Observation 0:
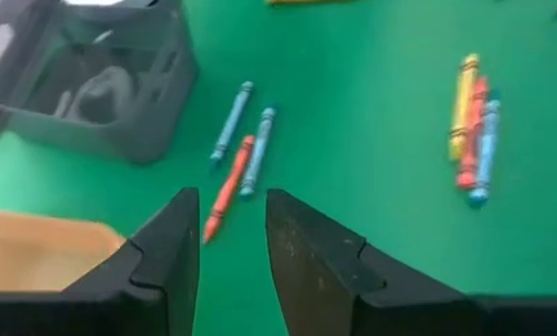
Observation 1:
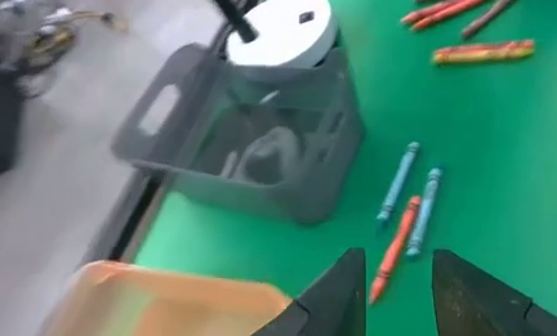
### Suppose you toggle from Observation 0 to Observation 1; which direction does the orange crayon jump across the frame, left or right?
Right.

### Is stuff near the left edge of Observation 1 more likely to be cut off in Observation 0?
Yes.

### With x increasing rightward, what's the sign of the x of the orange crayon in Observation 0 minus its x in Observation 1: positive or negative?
Negative.

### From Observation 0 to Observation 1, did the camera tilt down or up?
Up.

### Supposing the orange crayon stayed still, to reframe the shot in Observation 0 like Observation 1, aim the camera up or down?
Up.

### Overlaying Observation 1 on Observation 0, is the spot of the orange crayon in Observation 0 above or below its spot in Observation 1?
Above.

